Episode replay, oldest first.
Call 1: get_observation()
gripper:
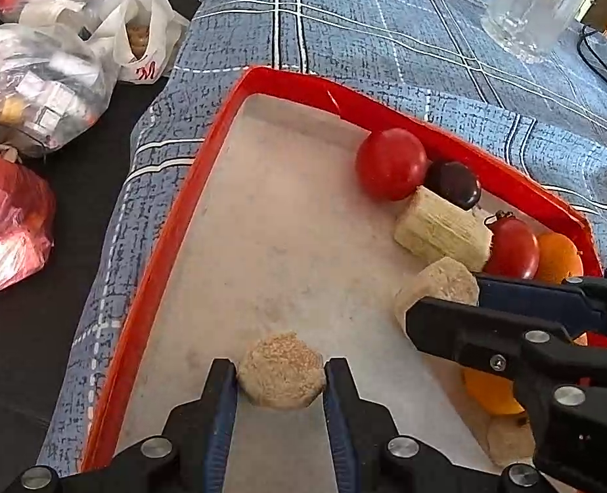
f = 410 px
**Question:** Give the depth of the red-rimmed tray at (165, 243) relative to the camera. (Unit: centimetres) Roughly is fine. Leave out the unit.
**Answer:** 11

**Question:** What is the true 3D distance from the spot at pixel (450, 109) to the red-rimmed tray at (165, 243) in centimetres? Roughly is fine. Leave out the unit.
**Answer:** 18

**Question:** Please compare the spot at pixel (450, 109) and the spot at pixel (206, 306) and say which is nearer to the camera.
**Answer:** spot at pixel (206, 306)

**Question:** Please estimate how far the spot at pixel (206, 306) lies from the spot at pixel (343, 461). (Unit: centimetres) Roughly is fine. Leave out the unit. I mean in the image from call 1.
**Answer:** 7

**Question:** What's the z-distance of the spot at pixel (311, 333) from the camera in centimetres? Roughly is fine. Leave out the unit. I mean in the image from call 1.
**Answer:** 14

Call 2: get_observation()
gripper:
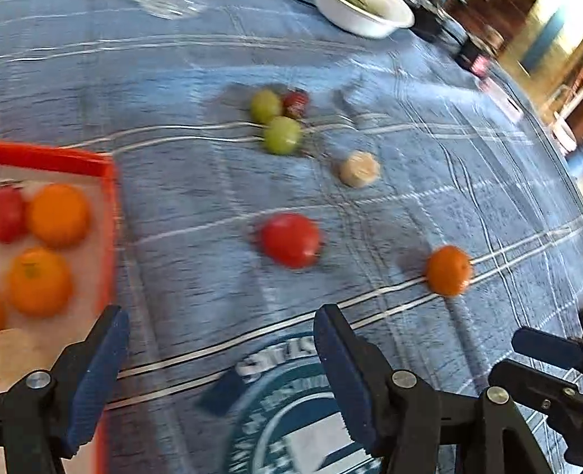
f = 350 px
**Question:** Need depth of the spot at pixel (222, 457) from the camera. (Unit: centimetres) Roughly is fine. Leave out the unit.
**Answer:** 15

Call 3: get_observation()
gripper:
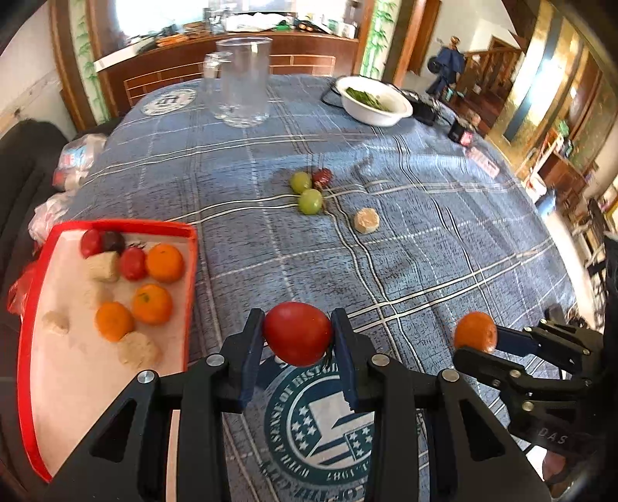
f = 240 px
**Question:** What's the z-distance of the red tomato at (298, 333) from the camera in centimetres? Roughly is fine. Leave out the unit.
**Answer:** 10

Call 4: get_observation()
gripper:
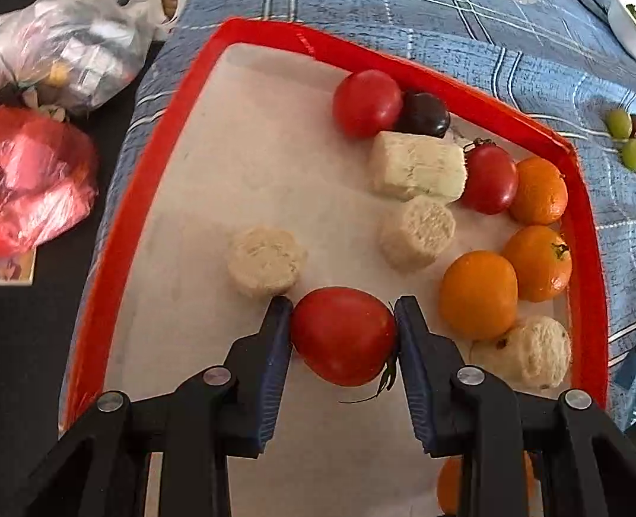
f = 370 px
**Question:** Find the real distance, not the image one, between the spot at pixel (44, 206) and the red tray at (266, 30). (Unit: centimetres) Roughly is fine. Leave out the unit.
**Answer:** 42

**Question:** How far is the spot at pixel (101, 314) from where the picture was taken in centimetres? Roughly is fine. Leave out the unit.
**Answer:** 10

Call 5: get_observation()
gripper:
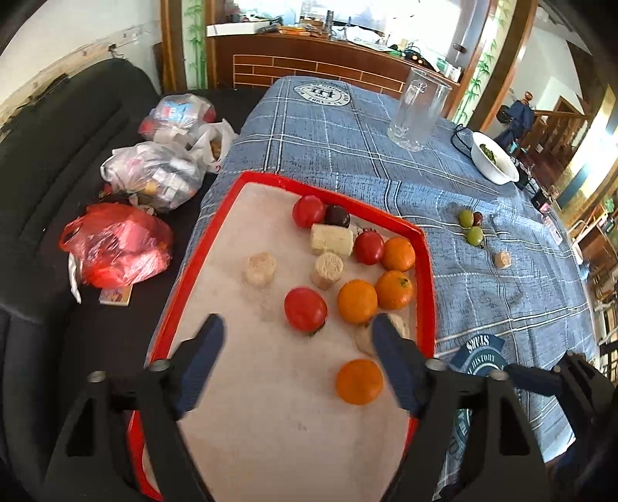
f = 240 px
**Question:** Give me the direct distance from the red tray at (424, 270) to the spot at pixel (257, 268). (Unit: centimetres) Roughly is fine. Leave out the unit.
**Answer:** 16

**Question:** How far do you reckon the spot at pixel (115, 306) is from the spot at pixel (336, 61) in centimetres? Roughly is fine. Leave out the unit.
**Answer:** 117

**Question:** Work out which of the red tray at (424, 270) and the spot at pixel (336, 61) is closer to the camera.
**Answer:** red tray at (424, 270)

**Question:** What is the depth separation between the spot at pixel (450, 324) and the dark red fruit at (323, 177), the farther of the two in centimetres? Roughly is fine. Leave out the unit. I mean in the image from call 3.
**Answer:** 7

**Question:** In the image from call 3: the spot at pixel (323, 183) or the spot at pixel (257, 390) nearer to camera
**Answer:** spot at pixel (257, 390)

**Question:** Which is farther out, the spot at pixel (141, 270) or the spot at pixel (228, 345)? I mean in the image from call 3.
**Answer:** spot at pixel (141, 270)

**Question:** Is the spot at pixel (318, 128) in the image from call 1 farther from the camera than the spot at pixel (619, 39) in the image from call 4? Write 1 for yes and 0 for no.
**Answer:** 0

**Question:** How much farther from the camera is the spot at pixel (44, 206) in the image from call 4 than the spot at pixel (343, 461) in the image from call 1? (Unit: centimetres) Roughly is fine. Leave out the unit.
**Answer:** 30

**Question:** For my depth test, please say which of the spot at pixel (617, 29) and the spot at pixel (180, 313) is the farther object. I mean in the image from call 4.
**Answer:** spot at pixel (617, 29)

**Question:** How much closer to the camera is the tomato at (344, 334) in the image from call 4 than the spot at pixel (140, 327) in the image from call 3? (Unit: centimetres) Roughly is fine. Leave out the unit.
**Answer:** 6

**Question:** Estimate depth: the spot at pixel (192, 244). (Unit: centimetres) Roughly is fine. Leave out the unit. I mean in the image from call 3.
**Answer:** 19

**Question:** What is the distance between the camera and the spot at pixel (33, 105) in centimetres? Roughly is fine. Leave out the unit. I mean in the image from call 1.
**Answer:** 45

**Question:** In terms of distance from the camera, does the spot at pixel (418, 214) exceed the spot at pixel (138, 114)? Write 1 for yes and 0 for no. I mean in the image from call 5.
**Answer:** 0

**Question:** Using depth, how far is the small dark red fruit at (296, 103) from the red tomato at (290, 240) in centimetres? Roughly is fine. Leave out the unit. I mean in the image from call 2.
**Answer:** 13

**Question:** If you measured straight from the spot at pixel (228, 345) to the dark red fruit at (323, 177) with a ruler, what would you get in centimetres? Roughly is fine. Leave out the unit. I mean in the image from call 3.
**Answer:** 23

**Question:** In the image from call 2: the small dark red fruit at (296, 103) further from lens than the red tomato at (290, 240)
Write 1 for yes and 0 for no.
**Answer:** 1

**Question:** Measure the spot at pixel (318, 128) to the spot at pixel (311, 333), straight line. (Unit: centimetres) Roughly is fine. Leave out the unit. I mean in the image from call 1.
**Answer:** 9

